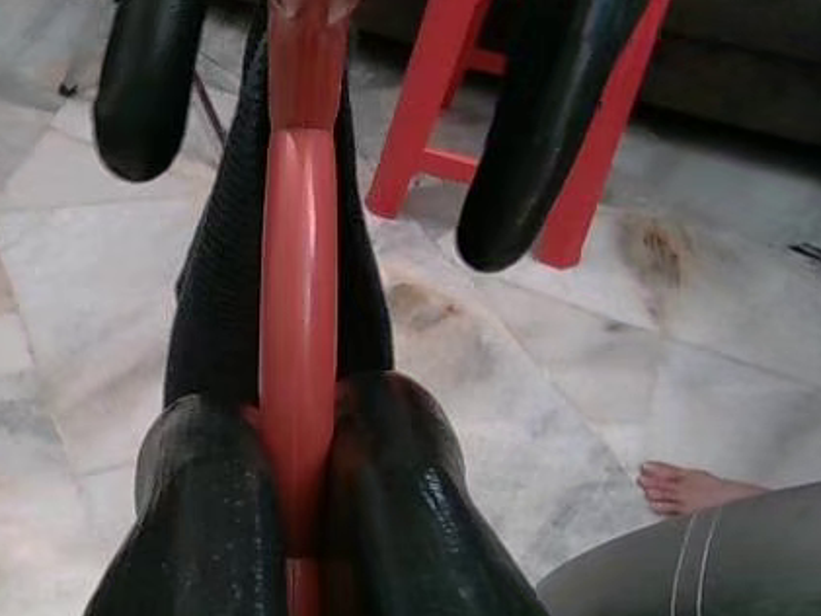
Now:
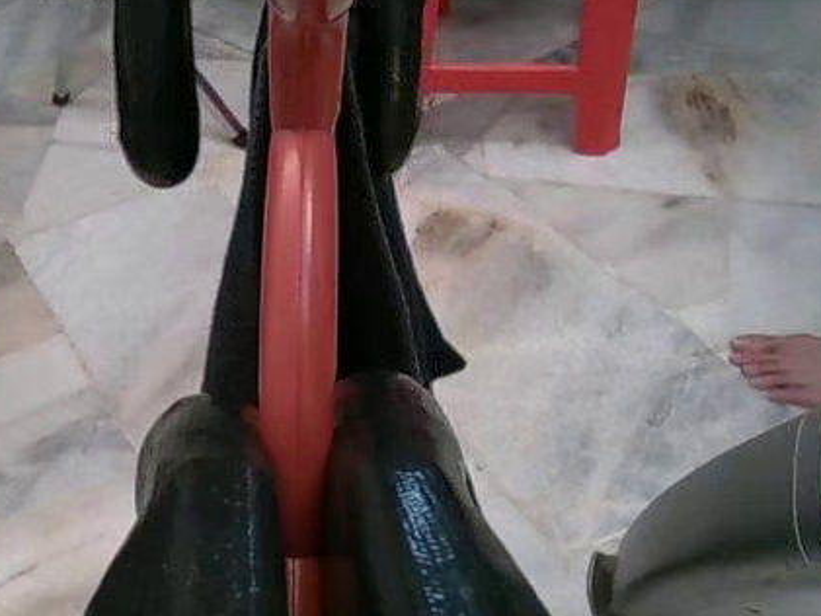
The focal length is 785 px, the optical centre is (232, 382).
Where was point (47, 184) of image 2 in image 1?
[35, 167]
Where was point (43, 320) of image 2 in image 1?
[0, 296]
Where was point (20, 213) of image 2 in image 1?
[2, 188]
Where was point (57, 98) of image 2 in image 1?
[64, 88]
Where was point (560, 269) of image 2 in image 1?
[502, 364]
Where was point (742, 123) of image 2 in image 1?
[687, 272]
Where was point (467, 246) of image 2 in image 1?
[422, 323]
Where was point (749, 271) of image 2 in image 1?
[669, 405]
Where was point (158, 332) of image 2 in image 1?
[111, 334]
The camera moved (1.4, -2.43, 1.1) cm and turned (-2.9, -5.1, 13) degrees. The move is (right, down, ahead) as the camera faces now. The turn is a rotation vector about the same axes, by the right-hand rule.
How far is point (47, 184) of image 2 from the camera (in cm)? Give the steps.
Same point in image 1: (35, 167)
Lens distortion: small
Corrected for the turn = (35, 167) rotated by (2.9, 5.1, -13) degrees = (58, 171)
Parallax in y = 171 - 184 = -13 px
Pixels from centre = 171 - 382 = -211 px
Depth = (focal length · move down - pixels from centre · move ahead) / parallax = (785 · (-2.43) - (-211) · 1.1) / (-13) = (-1907.55 - (-232.1)) / (-13) = -1675.45 / (-13) = 128.9 cm
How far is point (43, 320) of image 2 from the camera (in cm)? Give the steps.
Same point in image 1: (0, 296)
Lens distortion: small
Corrected for the turn = (0, 296) rotated by (2.9, 5.1, -13) degrees = (55, 304)
Parallax in y = 304 - 320 = -16 px
Pixels from centre = 304 - 382 = -78 px
Depth = (focal length · move down - pixels from centre · move ahead) / parallax = (785 · (-2.43) - (-78) · 1.1) / (-16) = (-1907.55 - (-85.8)) / (-16) = -1821.75 / (-16) = 113.9 cm
